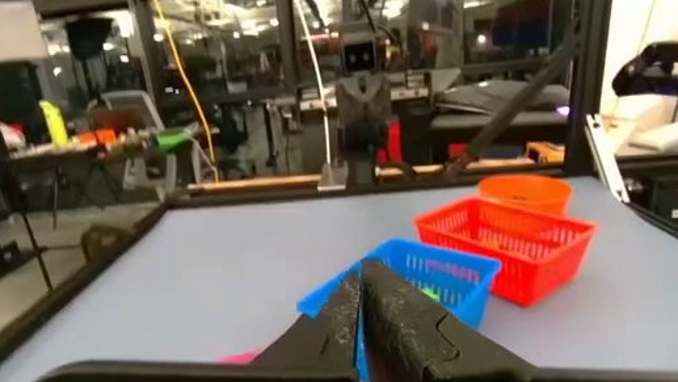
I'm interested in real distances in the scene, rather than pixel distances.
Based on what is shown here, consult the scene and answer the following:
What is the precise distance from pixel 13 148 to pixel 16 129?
162 mm

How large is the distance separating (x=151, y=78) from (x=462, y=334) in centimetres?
350.9

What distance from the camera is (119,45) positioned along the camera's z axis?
3.17 meters

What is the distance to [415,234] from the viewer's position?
584mm

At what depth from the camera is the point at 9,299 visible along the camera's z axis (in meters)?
2.21

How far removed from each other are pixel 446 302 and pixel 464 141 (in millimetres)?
719

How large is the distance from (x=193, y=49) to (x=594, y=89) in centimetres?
311.9

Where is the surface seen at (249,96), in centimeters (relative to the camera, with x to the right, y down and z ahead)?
(-71.4, -74.6, 335.4)

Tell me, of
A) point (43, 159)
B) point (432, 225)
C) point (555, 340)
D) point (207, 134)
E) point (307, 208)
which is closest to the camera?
point (555, 340)

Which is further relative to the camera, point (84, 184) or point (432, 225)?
point (84, 184)

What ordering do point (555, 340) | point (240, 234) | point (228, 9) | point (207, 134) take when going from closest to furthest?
1. point (555, 340)
2. point (240, 234)
3. point (207, 134)
4. point (228, 9)

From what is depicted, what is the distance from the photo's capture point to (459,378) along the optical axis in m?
0.05

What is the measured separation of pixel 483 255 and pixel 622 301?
13.2 cm

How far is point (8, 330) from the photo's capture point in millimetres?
403

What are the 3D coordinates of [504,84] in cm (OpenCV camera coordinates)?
(46.3, -29.9, 124.1)

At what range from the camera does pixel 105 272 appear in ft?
1.77

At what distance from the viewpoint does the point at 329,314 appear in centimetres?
7.4

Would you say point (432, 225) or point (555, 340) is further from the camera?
point (432, 225)

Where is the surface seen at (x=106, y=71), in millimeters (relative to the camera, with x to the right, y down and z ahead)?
(-1809, -929, 3204)

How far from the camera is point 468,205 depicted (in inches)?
21.19

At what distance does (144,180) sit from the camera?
2.83 meters

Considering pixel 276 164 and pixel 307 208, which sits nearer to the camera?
pixel 307 208

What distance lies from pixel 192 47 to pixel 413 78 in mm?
3076
